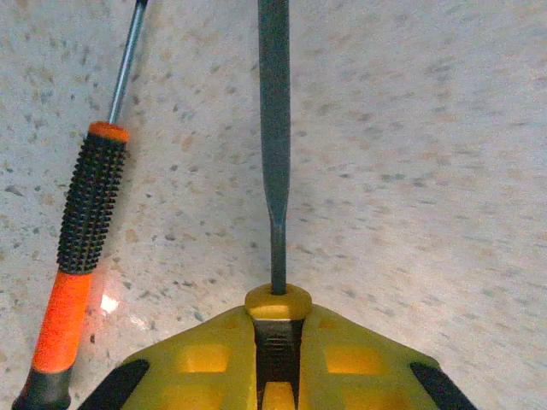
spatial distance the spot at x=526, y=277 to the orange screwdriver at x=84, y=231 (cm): 15.9
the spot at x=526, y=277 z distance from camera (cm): 12.8
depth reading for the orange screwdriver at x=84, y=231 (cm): 9.7
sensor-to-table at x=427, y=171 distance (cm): 11.8
